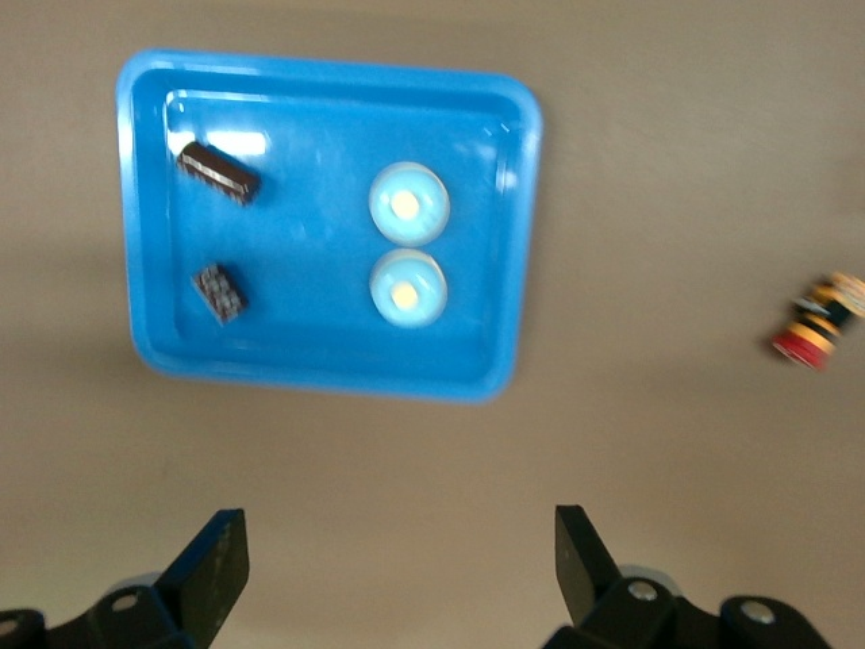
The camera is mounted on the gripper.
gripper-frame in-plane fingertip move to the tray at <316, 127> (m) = 0.09 to the left, 0.19 up
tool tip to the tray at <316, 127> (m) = 0.36
